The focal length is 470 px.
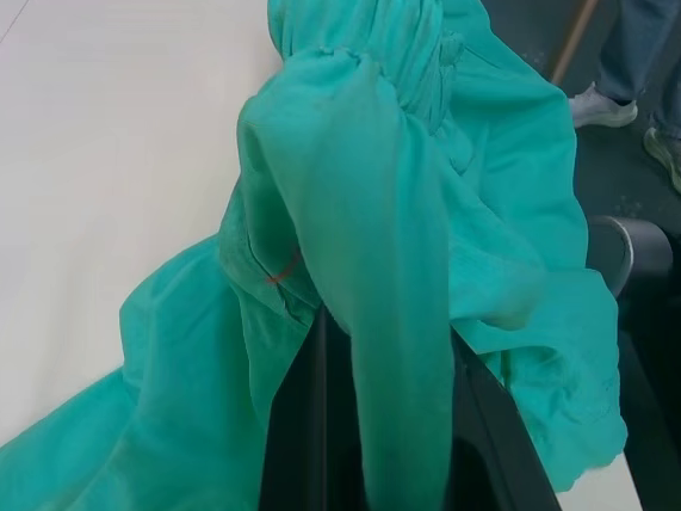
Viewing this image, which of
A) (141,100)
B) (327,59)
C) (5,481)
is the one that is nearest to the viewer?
(327,59)

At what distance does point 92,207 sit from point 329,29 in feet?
0.67

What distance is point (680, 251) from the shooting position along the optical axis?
0.36 m

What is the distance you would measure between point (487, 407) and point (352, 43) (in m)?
0.07

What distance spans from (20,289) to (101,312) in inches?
1.76

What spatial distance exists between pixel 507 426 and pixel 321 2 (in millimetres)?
87

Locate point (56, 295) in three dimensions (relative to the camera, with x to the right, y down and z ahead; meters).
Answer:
(-0.136, 0.019, 0.222)

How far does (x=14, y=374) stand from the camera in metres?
0.20

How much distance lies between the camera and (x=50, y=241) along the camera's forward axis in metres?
0.24

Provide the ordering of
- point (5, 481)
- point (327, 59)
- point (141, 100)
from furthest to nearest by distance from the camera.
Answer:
point (141, 100), point (5, 481), point (327, 59)

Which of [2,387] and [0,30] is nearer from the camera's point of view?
[2,387]

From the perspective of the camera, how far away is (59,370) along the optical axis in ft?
0.67

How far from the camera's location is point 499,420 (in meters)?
0.07

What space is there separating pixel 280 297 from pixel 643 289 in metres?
0.37

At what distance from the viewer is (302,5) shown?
97 mm

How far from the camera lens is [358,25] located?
96 millimetres

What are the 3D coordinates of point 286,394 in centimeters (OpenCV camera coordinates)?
(-0.8, 2.0, 6.8)

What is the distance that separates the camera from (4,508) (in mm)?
159

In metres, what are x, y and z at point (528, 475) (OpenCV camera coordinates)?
(0.025, 0.029, 0.061)

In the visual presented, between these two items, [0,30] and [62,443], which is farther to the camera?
[0,30]

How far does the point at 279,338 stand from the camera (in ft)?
0.33

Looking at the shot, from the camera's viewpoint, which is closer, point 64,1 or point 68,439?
point 68,439

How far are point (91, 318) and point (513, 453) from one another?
8.17 inches
